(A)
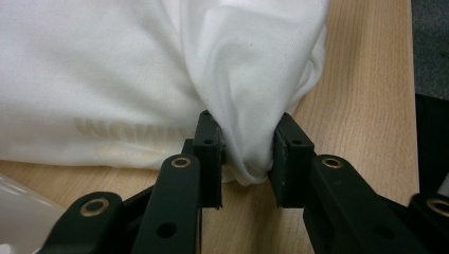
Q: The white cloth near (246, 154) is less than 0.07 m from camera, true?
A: no
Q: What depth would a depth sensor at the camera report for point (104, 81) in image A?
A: about 0.094 m
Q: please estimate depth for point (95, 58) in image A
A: about 0.094 m
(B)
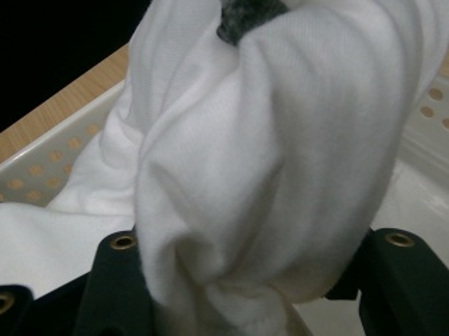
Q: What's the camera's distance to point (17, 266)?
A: about 0.113 m
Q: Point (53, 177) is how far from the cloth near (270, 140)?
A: about 0.202 m
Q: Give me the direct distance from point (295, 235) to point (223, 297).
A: about 0.021 m
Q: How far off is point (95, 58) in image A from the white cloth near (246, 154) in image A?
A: about 0.073 m
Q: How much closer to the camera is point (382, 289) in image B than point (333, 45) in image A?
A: 0.079 m
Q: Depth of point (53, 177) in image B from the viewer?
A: about 0.209 m
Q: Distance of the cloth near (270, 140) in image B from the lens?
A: about 0.053 m
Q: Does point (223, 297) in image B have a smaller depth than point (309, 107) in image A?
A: yes
